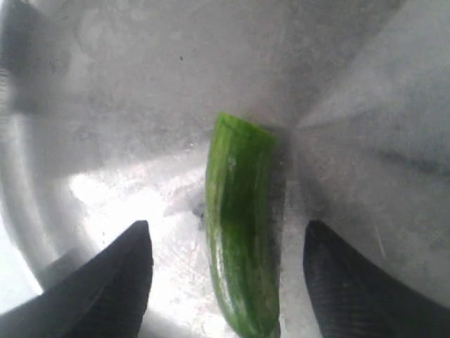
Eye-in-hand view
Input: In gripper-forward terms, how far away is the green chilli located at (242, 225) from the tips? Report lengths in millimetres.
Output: 6 millimeters
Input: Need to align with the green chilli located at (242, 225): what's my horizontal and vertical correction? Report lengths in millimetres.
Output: right 5 millimeters / up 4 millimeters
